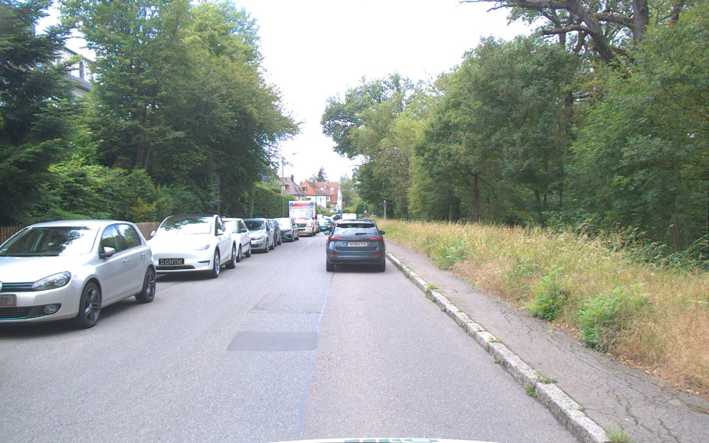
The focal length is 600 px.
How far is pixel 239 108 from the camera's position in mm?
28525

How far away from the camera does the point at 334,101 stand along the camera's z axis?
77.5 metres

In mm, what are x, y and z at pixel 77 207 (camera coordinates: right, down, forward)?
(-9023, -312, 19001)

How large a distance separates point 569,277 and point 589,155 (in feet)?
31.3

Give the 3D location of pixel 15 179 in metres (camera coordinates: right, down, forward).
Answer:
(-6.80, -0.72, 11.76)

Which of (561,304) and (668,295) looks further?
(561,304)

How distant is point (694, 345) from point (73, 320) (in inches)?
293

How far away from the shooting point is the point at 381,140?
6592 centimetres

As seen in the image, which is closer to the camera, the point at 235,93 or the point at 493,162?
the point at 493,162

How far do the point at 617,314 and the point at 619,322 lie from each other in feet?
0.42

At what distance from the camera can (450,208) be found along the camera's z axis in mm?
46162

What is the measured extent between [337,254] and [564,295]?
27.3 ft

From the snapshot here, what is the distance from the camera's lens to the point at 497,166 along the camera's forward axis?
77.1ft

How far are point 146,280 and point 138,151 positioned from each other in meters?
15.6

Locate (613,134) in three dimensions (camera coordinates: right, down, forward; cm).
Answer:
(712, -223, 1675)

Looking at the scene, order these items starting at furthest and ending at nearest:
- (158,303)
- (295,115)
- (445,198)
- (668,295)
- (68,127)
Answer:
(445,198)
(295,115)
(68,127)
(158,303)
(668,295)

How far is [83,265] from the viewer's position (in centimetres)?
839

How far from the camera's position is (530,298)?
10.1 m

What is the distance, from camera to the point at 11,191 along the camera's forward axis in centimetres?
1358

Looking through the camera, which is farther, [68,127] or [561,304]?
[68,127]

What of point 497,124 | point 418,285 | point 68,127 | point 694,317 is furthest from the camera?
point 497,124

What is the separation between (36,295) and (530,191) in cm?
2271

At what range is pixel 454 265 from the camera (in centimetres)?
1645
